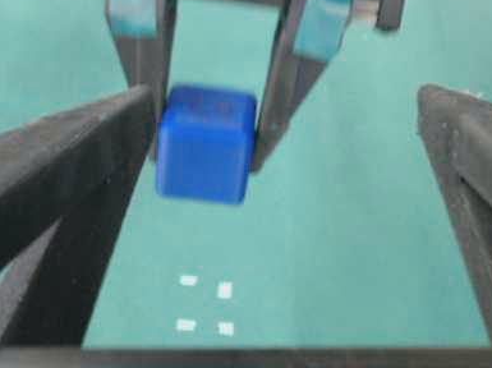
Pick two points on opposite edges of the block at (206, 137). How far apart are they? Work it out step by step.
Physical span ≈ 3.8 cm
Edge pixels: (199, 199), (212, 86)
Apparent span = √((212 − 199)² + (199 − 86)²) = 114 px
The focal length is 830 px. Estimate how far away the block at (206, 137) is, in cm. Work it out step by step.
Distance from the camera = focal length × physical span ÷ apparent span = 830 × 3.8 ÷ 114 = 27.7 cm
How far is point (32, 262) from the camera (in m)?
0.123
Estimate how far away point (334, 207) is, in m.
0.502
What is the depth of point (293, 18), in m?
0.273
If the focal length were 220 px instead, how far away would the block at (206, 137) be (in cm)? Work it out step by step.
Distance from the camera = focal length × physical span ÷ apparent span = 220 × 3.8 ÷ 114 = 7.3 cm
